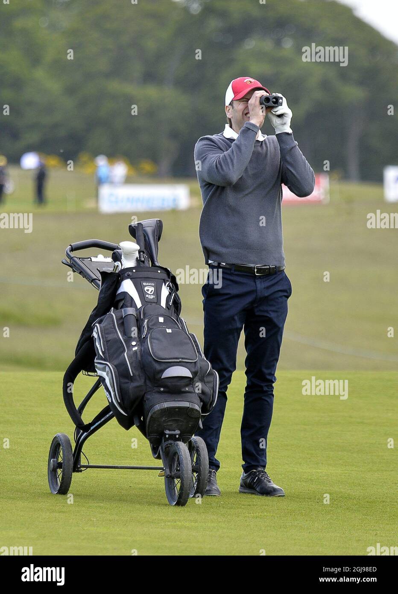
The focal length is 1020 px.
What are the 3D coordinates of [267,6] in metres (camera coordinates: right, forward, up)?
(4.93, 73.19, 20.77)

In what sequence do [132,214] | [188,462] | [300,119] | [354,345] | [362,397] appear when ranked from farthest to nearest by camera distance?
[300,119] > [132,214] > [354,345] > [362,397] > [188,462]

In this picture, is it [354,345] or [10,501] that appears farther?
[354,345]

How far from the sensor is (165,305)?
15.4 feet

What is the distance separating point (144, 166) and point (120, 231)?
36233mm

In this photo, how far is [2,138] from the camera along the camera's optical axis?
225 ft

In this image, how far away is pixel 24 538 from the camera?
12.0 ft

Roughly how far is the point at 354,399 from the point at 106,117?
62267 mm

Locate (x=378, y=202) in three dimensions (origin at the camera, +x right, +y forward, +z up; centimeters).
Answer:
(567, 3225, 298)

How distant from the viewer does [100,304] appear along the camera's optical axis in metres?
4.70

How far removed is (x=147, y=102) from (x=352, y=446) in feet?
210

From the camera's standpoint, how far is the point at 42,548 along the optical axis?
11.3 feet

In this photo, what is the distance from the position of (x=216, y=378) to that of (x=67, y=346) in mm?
11605

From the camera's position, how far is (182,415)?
14.4 feet

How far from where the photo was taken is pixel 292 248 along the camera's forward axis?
84.6ft

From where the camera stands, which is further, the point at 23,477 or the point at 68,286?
the point at 68,286

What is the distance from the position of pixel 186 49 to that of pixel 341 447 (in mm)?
69628

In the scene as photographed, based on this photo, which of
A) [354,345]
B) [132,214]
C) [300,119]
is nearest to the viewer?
[354,345]

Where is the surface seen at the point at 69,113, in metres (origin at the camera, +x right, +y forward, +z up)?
(-8.69, 68.62, 12.32)

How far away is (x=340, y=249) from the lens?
25266mm

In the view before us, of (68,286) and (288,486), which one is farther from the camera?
(68,286)

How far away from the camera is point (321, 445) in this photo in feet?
20.1

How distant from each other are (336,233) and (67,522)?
77.2 ft
